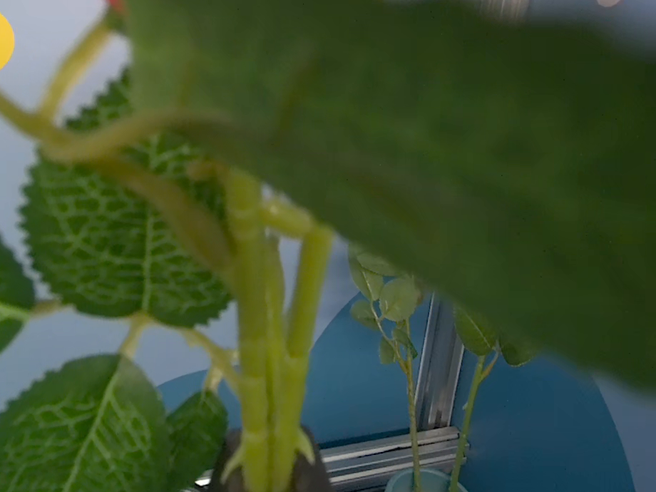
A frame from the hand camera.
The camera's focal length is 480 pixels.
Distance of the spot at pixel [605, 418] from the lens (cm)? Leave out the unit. 46.1
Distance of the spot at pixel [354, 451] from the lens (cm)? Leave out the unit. 62.8
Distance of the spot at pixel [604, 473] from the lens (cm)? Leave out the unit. 46.5
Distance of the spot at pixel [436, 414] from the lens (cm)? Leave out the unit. 63.2
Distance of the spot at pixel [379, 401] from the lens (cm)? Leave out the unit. 62.6
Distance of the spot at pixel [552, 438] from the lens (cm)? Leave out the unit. 50.5
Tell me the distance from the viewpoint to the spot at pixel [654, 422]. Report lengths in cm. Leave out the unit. 42.8
